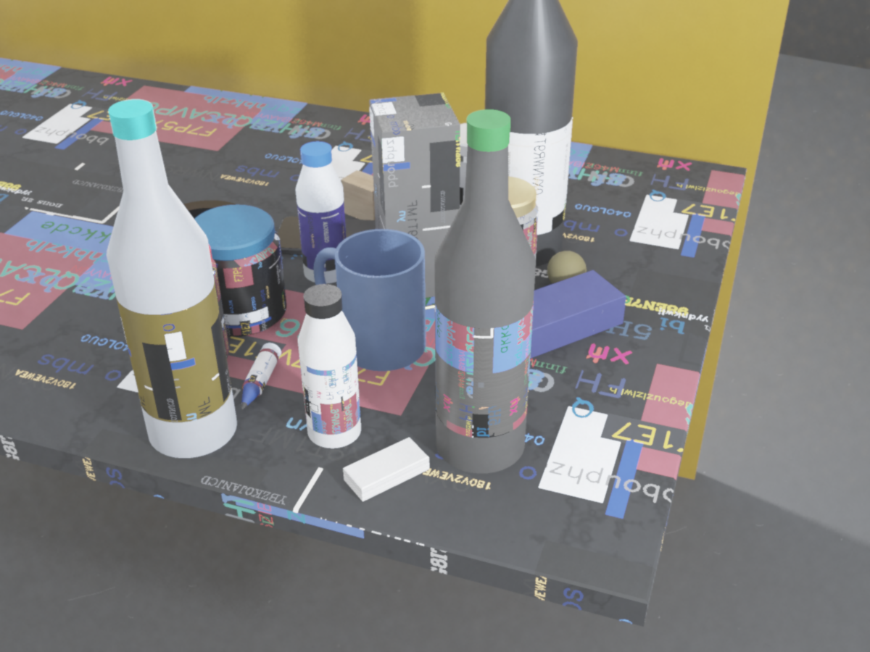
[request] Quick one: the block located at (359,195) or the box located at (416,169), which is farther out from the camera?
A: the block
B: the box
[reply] A
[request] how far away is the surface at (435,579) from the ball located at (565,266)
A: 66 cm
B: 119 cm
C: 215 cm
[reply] A
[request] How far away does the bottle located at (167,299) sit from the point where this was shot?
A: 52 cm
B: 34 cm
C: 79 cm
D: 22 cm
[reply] C
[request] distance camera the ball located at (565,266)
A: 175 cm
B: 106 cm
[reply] B
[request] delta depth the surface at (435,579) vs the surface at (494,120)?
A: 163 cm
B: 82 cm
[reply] B
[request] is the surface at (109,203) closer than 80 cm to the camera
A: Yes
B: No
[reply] B
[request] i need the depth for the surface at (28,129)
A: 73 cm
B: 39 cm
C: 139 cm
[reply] C
